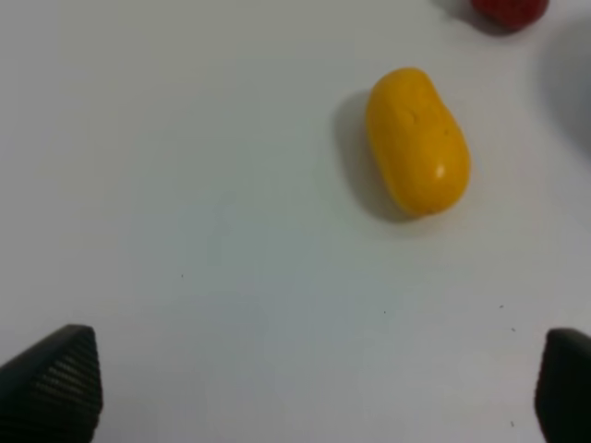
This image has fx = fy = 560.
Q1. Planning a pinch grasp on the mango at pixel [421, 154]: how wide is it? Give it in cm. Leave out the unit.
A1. 5.7

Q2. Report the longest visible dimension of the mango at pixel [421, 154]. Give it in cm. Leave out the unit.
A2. 10.2

